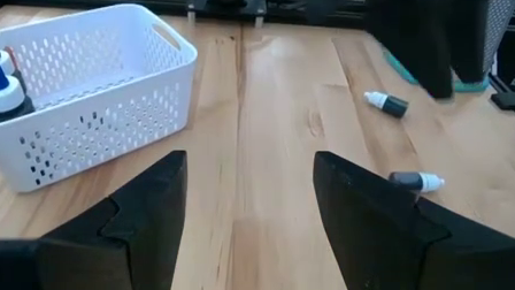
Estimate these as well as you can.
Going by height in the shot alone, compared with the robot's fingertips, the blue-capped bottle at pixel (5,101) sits higher.
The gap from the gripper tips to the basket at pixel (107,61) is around 36.3 cm.
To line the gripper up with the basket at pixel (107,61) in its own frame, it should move 14.2 cm to the left and 4.5 cm down.
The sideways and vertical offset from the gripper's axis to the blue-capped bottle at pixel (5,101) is 16.3 cm to the left and 3.2 cm down.
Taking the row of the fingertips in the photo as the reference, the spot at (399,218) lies below it.
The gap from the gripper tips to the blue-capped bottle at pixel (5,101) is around 22.4 cm.
